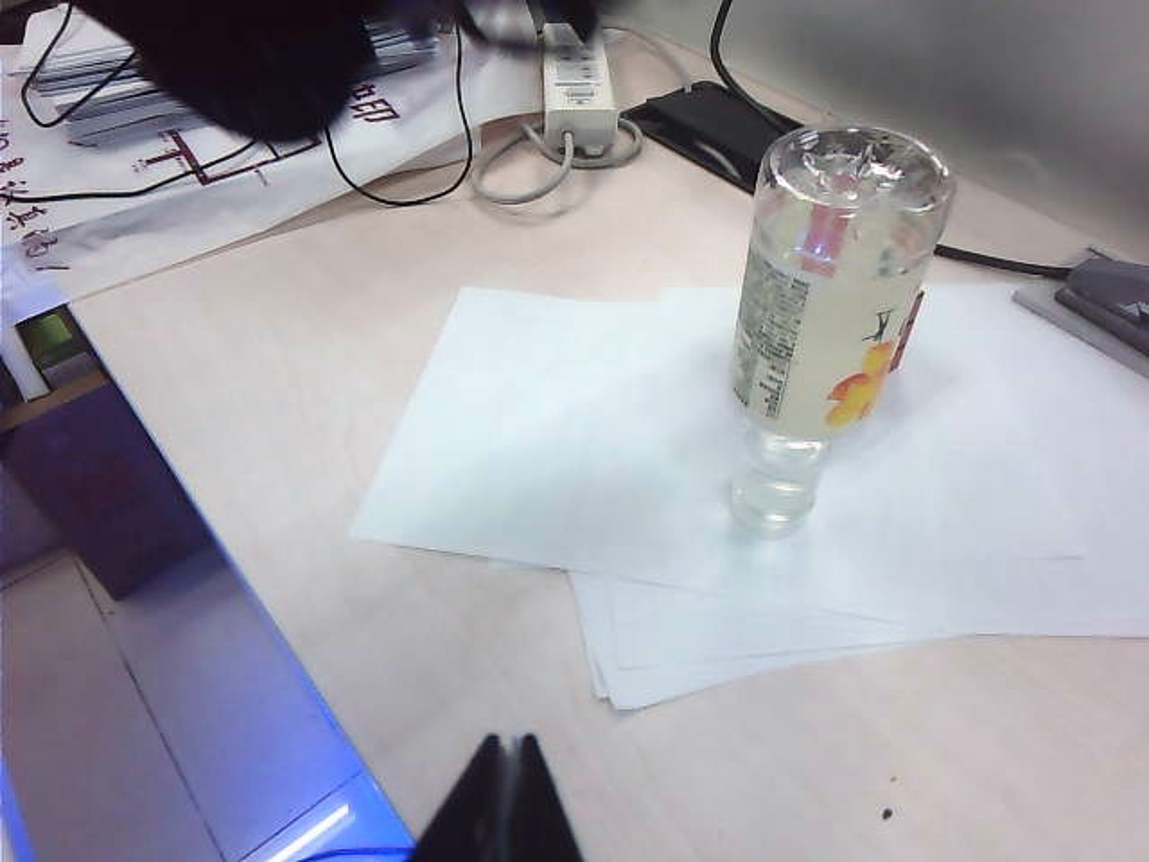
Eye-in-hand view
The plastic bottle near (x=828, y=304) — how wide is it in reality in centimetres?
6.3
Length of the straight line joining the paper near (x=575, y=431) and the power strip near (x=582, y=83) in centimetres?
35.0
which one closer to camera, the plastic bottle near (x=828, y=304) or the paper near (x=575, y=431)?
plastic bottle
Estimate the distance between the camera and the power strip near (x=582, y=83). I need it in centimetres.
67.3
